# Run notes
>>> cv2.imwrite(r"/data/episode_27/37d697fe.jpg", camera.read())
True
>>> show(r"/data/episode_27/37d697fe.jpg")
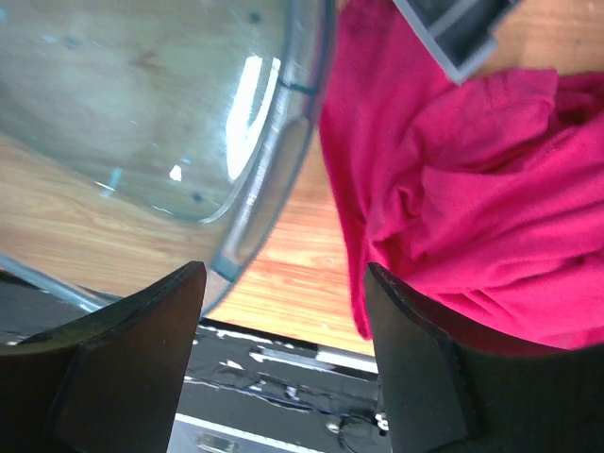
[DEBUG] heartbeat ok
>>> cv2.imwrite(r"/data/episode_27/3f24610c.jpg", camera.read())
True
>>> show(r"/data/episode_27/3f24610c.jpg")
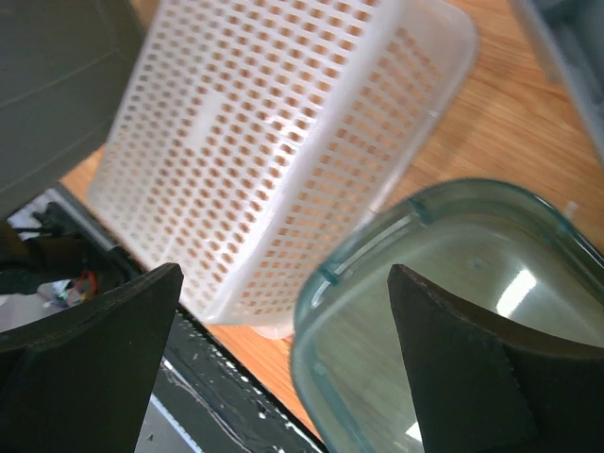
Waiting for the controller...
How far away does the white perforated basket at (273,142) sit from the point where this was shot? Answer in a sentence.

Looking through the camera, the white perforated basket at (273,142) is about 10.3 in away.

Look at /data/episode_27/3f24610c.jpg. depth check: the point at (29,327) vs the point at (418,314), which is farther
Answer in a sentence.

Looking at the point at (29,327) and the point at (418,314), the one further back is the point at (418,314).

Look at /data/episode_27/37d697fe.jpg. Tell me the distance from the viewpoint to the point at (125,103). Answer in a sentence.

The picture puts the point at (125,103) at a depth of 10.2 in.

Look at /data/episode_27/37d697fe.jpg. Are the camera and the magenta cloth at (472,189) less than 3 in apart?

No.

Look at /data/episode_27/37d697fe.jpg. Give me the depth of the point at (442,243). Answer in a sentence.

The point at (442,243) appears at a camera distance of 7.2 in.

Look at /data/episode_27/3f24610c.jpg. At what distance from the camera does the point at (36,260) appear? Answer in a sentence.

Measured from the camera, the point at (36,260) is 17.1 in away.

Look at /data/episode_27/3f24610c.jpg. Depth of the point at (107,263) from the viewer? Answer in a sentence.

Along the camera's viewing axis, the point at (107,263) is 19.4 in out.

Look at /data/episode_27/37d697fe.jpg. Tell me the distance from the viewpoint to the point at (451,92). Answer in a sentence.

The distance between the lens and the point at (451,92) is 7.0 in.

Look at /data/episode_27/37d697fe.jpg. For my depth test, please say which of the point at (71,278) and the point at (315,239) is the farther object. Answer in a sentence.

Measured from the camera, the farther of the point at (71,278) and the point at (315,239) is the point at (71,278).

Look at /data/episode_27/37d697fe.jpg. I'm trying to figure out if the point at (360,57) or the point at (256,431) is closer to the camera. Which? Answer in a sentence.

Of the point at (360,57) and the point at (256,431), the one in front from the camera's view is the point at (360,57).

